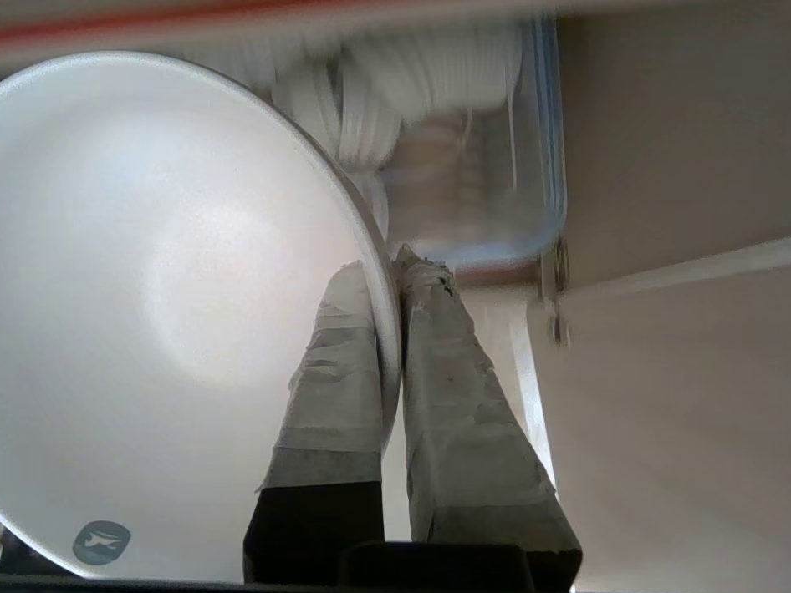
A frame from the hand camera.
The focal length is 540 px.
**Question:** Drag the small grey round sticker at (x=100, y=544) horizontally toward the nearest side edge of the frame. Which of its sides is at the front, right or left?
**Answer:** Left

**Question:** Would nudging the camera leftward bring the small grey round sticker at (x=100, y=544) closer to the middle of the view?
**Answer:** Yes

